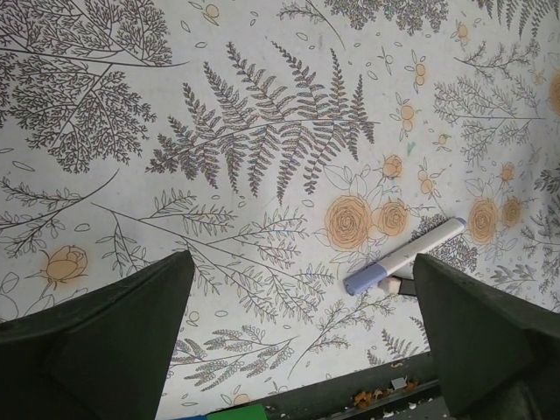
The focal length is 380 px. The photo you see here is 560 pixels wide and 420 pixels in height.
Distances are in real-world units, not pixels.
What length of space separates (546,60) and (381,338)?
0.316m

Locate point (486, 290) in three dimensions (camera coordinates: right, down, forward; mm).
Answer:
(56, 22, 98)

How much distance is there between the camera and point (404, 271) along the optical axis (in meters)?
0.291

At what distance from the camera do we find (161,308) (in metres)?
0.120

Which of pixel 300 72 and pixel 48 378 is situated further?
pixel 300 72

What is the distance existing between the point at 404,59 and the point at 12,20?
9.47 inches

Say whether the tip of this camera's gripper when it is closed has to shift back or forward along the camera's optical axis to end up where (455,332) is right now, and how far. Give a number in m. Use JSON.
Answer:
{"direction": "back", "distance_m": 0.044}

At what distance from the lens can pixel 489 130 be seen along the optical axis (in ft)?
1.062

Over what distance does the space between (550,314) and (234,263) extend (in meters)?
0.179

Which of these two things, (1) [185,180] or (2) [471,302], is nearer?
(2) [471,302]

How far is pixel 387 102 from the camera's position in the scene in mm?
276

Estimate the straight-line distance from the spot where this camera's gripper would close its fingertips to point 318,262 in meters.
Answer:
0.113

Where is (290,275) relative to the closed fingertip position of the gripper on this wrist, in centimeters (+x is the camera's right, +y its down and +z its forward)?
(-0.1, 2.3, 10.2)

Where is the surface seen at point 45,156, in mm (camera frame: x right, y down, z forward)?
(-115, -26, 193)

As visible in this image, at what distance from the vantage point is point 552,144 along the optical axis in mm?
365

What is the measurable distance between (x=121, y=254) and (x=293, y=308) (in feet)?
0.370

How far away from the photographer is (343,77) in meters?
0.259

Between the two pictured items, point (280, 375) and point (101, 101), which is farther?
point (280, 375)

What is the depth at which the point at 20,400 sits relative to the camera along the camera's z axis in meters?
0.064

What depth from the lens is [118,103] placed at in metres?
0.205

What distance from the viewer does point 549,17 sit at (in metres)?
0.351

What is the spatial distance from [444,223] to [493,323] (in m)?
0.235

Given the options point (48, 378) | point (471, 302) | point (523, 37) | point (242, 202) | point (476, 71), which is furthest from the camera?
point (523, 37)

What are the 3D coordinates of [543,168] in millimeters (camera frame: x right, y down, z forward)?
(267, -42, 360)

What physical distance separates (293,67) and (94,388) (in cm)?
21.2

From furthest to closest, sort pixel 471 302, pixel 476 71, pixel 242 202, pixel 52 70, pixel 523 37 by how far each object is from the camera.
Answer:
pixel 523 37 > pixel 476 71 > pixel 242 202 > pixel 52 70 > pixel 471 302

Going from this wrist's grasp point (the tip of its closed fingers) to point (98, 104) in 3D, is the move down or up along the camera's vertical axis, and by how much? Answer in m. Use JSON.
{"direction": "up", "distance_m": 0.075}
